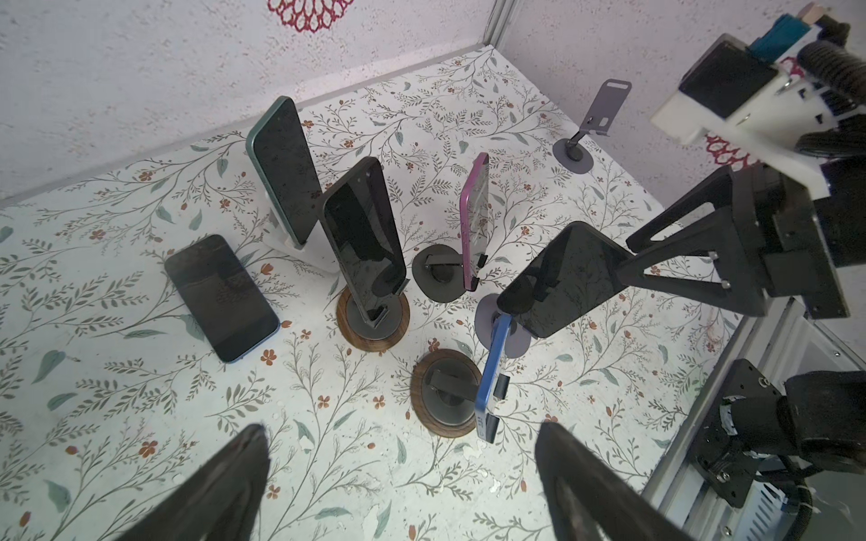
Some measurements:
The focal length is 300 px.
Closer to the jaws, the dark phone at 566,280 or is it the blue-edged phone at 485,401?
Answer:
blue-edged phone
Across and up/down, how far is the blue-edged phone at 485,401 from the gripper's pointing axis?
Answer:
right by 53 mm / down by 76 mm
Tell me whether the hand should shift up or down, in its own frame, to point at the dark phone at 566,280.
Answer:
down
